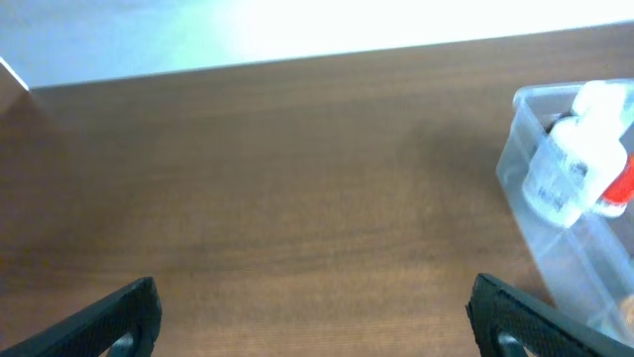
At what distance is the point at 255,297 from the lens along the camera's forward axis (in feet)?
1.013

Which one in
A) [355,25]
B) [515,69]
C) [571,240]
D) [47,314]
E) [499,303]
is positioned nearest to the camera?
[499,303]

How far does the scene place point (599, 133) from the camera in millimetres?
252

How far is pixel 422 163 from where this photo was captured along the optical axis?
0.399 metres

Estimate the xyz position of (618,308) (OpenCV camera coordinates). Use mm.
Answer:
(208, 90, 221)

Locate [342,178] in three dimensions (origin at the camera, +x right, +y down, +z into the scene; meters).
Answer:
(0.030, 0.000, 0.396)

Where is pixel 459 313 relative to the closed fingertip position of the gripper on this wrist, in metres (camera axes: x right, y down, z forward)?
(0.125, 0.084, 0.185)

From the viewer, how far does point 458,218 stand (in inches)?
13.51

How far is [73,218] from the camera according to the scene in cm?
39.6

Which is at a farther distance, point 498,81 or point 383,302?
point 498,81

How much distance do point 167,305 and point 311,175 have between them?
0.691ft

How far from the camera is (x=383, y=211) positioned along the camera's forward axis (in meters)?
0.358

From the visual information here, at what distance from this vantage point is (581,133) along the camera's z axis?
263 millimetres

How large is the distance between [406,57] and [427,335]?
459 millimetres

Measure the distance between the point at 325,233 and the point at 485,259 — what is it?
161mm

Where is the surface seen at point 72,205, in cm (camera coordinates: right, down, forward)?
(-31.6, 3.4, 41.0)

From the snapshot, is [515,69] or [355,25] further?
[355,25]

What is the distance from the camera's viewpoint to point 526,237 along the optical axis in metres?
0.320

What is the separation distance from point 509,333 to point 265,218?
0.309 meters

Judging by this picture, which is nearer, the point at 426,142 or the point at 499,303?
the point at 499,303

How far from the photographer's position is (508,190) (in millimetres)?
353

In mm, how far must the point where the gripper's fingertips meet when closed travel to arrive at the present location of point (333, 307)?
217

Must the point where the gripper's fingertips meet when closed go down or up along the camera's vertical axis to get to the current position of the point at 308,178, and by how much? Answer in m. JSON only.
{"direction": "up", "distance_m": 0.034}

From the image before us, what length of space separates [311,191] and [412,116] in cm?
19.1

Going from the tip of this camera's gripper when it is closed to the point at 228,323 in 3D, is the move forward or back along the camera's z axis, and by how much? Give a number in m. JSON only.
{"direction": "forward", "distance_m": 0.199}

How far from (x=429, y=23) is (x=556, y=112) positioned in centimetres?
32.0

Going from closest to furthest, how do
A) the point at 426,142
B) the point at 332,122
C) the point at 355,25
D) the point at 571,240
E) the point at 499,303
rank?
the point at 499,303, the point at 571,240, the point at 426,142, the point at 332,122, the point at 355,25
